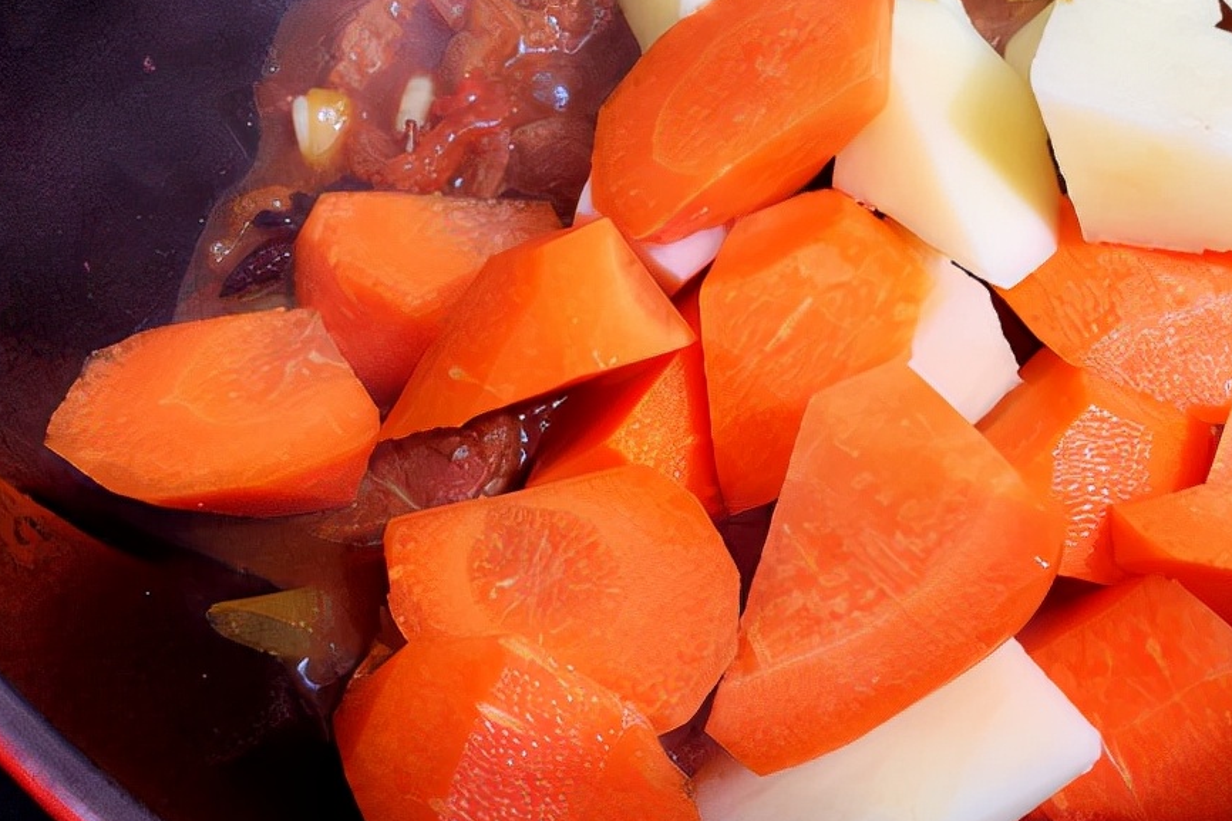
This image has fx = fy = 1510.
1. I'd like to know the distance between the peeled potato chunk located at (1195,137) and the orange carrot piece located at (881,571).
6.7 cm
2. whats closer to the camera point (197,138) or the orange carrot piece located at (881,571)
the orange carrot piece located at (881,571)
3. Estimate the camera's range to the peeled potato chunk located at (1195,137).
19.0 cm
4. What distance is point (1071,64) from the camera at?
19.5 cm
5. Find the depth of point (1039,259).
19.9 cm
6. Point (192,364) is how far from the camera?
19.7 cm
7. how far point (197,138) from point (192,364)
4.5 cm
